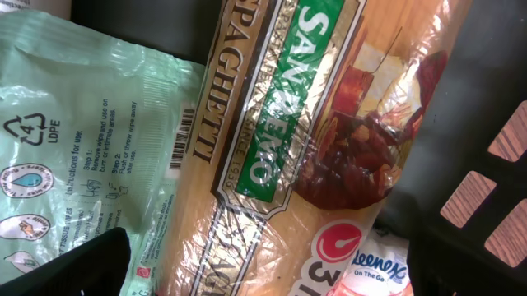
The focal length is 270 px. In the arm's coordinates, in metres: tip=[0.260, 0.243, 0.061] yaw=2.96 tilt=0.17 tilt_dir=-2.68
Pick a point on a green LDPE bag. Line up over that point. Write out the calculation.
Green LDPE bag: pixel (74, 148)
Where the gripper would land: (261, 243)
Gap right in the picture ≈ -0.057 m
Gap up in the picture ≈ 0.036 m
Picture right, in the arm's axes = (cos(yaw), sin(yaw)) = (cos(2.96), sin(2.96)) = (-0.984, 0.181)
Picture up, in the arm's axes = (-sin(yaw), cos(yaw)) = (-0.181, -0.984)
Move = gap right × picture right + gap up × picture up = -0.057 × (-0.984, 0.181) + 0.036 × (-0.181, -0.984) = (0.050, -0.046) m
Target = tip + move = (0.260, 0.243) + (0.050, -0.046) = (0.310, 0.197) m
Distance to move = √(0.050² + (-0.046)²) = 0.068 m
Lined up before the move (within 0.02 m)? 0.068 ≥ 0.02, so no
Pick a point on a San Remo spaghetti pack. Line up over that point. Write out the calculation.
San Remo spaghetti pack: pixel (272, 123)
Where the gripper would land: (261, 243)
Gap right in the picture ≈ 0.003 m
Gap up in the picture ≈ 0.042 m
Picture right, in the arm's axes = (cos(yaw), sin(yaw)) = (cos(2.96), sin(2.96)) = (-0.984, 0.181)
Picture up, in the arm's axes = (-sin(yaw), cos(yaw)) = (-0.181, -0.984)
Move = gap right × picture right + gap up × picture up = 0.003 × (-0.984, 0.181) + 0.042 × (-0.181, -0.984) = (-0.011, -0.041) m
Target = tip + move = (0.260, 0.243) + (-0.011, -0.041) = (0.249, 0.202) m
Distance to move = √((-0.011)² + (-0.041)²) = 0.042 m
Lined up before the move (within 0.02 m)? 0.042 ≥ 0.02, so no
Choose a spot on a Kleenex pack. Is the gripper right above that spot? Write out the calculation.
Kleenex pack: pixel (371, 265)
Where the gripper would land: (261, 243)
Gap right in the picture ≈ 0.052 m
Gap up in the picture ≈ -0.026 m
Picture right, in the arm's axes = (cos(yaw), sin(yaw)) = (cos(2.96), sin(2.96)) = (-0.984, 0.181)
Picture up, in the arm's axes = (-sin(yaw), cos(yaw)) = (-0.181, -0.984)
Move = gap right × picture right + gap up × picture up = 0.052 × (-0.984, 0.181) + (-0.026) × (-0.181, -0.984) = (-0.046, 0.035) m
Target = tip + move = (0.260, 0.243) + (-0.046, 0.035) = (0.214, 0.278) m
Distance to move = √((-0.046)² + 0.035²) = 0.058 m
Lined up (within 0.02 m)? 0.058 ≥ 0.02, so no
